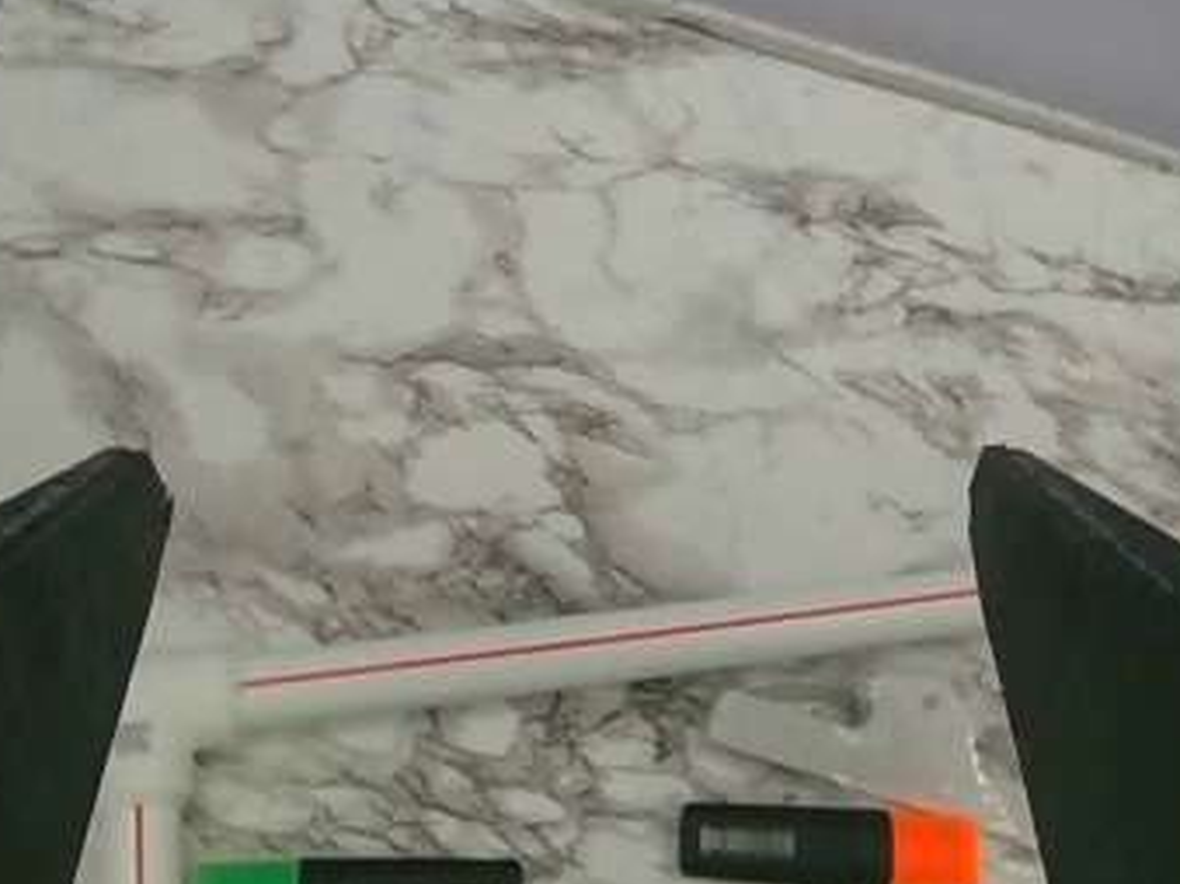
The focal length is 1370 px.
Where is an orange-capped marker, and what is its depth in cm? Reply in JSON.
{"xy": [875, 850], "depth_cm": 46.8}
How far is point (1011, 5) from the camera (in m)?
0.636
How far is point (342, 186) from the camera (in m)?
0.585
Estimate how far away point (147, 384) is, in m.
0.525
